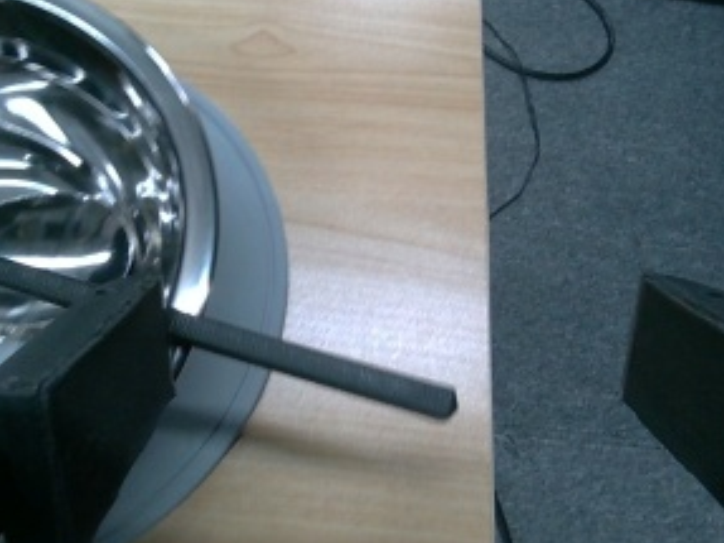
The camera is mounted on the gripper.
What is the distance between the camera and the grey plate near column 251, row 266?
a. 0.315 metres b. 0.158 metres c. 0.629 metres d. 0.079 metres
b
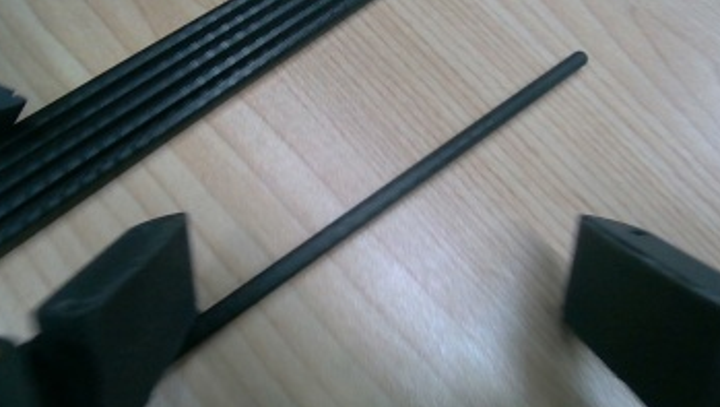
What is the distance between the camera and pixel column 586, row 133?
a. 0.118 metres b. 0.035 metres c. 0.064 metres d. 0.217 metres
a
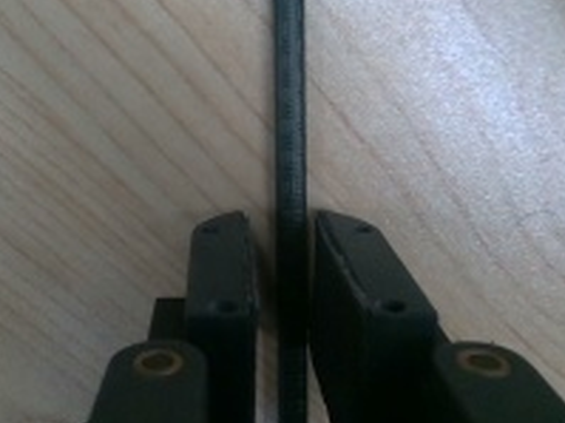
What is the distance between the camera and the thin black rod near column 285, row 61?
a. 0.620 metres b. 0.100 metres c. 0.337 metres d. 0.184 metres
b
